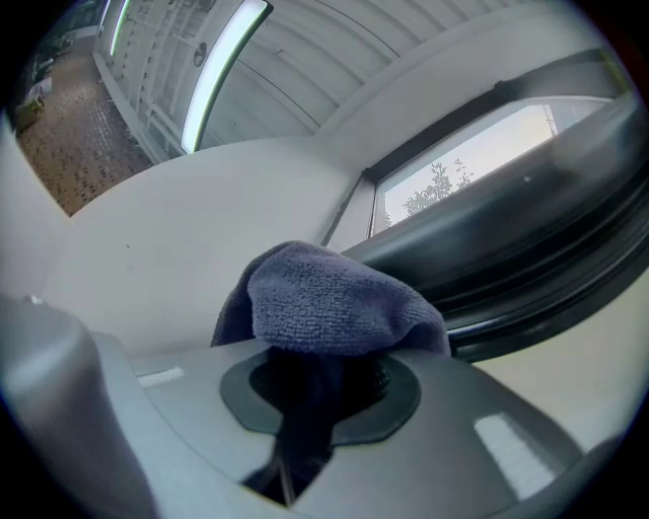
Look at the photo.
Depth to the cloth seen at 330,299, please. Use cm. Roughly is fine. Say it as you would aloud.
Six centimetres
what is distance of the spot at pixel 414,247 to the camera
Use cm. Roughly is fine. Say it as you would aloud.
Nine centimetres
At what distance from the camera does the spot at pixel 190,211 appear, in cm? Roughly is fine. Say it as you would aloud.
Sixteen centimetres
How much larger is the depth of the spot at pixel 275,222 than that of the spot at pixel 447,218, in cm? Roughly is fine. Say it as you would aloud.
Eighteen centimetres
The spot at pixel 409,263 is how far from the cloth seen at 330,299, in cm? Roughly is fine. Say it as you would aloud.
Six centimetres
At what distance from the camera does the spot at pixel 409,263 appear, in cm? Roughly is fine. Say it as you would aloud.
Nine centimetres
